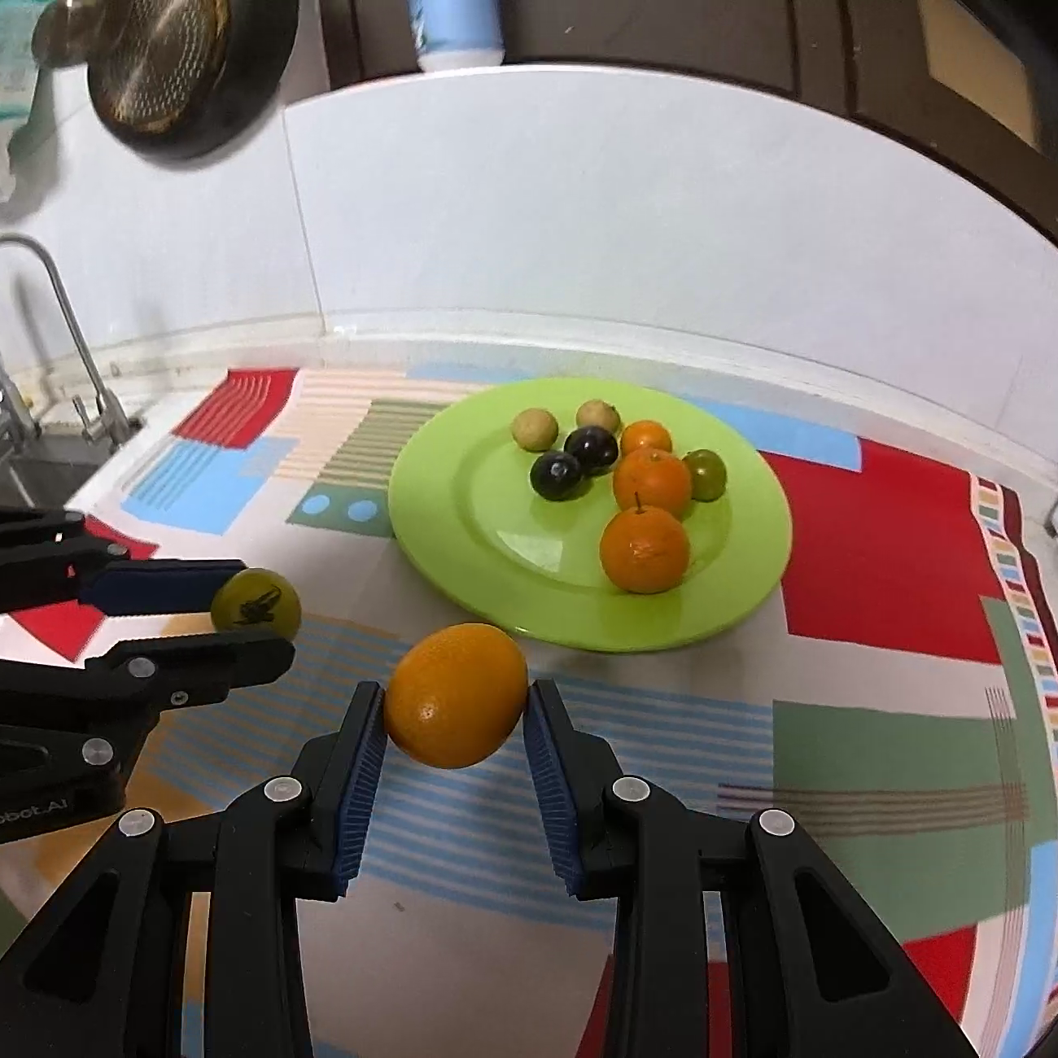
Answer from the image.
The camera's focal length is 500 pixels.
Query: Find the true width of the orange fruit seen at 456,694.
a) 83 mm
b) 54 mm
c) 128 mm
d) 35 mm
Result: d
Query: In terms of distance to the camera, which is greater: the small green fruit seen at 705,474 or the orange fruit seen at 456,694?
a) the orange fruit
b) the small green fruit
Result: b
